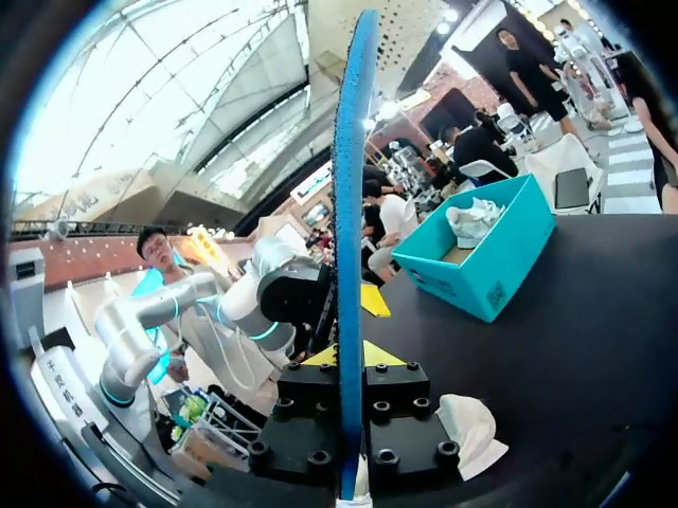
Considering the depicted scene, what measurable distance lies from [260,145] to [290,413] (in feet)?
22.92

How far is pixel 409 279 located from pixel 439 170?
15.677ft

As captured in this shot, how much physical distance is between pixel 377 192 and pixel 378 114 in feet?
15.86

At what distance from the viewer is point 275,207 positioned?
7.00 m

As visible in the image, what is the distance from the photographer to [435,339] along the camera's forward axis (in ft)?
1.42

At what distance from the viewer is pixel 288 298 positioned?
276mm

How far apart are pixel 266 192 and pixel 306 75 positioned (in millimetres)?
4029

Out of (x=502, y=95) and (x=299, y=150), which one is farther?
(x=299, y=150)

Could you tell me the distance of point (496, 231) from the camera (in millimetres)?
324

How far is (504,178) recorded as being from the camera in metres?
1.51

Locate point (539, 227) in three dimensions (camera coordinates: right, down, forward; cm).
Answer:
(38.9, -7.0, 34.6)

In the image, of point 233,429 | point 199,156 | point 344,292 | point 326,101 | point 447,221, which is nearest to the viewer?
point 344,292

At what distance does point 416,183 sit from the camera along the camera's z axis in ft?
14.58

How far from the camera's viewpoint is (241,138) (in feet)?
15.59

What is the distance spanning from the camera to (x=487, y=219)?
0.46 meters

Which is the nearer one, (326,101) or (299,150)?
(326,101)

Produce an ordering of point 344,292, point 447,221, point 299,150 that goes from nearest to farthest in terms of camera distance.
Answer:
point 344,292 → point 447,221 → point 299,150

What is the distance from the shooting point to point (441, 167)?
4.70m

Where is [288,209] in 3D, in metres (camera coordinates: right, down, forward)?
(-2.160, -1.689, 6.961)

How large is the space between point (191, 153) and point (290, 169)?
3.52 meters

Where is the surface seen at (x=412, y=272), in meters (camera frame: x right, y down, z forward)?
(0.158, 0.033, 0.594)

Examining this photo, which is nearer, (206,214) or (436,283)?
(436,283)

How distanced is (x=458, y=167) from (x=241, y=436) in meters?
3.21
